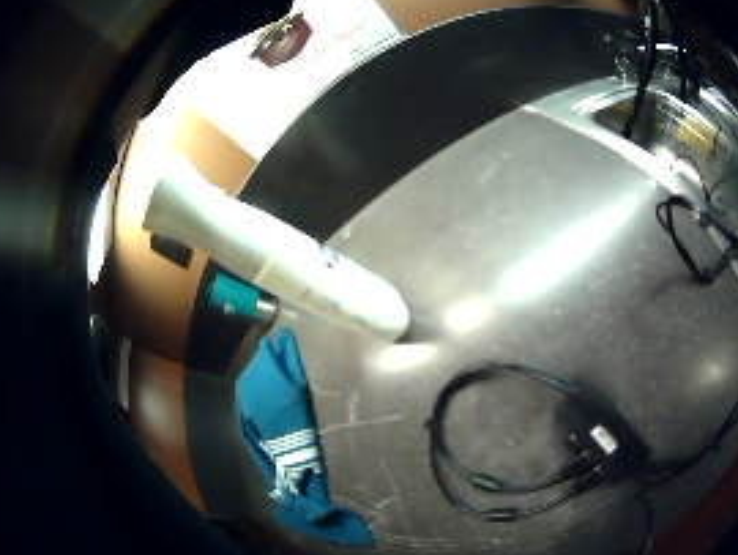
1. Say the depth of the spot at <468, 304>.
Around 0.188 metres.
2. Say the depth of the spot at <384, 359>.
Around 0.235 metres.
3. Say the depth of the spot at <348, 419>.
Around 0.236 metres.
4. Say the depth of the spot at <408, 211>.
Around 0.312 metres.
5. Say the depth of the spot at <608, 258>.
Around 0.105 metres.
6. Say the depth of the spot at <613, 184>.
Around 0.111 metres.
